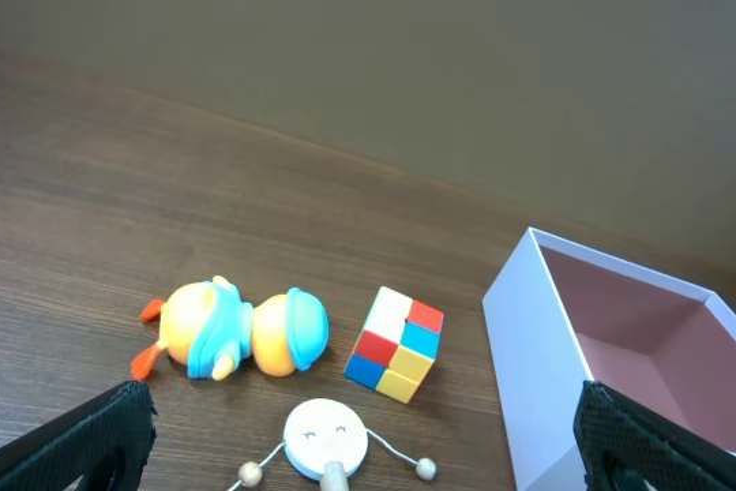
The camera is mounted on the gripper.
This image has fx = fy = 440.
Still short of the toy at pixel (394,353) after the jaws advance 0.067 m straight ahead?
yes
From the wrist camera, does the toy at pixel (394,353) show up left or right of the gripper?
right
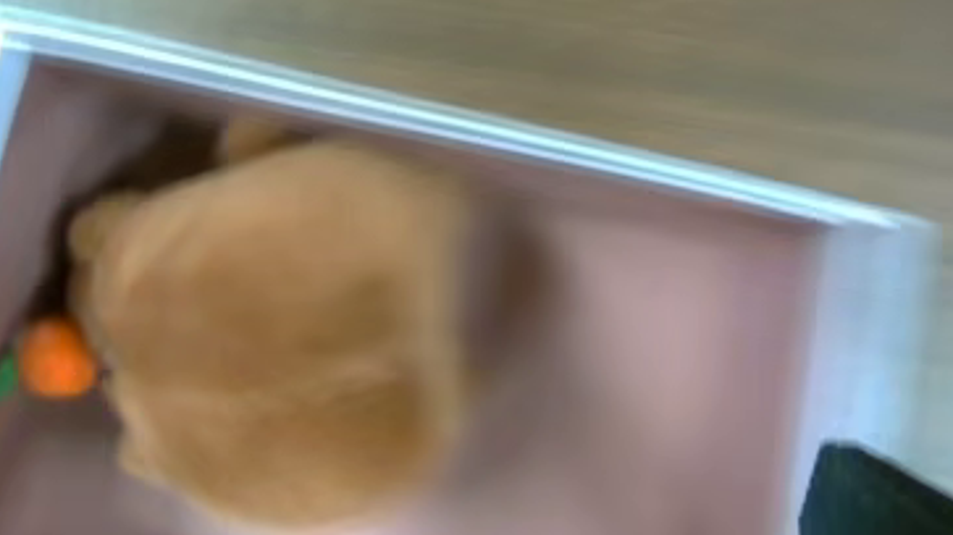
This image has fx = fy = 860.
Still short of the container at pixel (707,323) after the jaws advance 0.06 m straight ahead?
yes
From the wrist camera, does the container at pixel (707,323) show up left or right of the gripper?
right
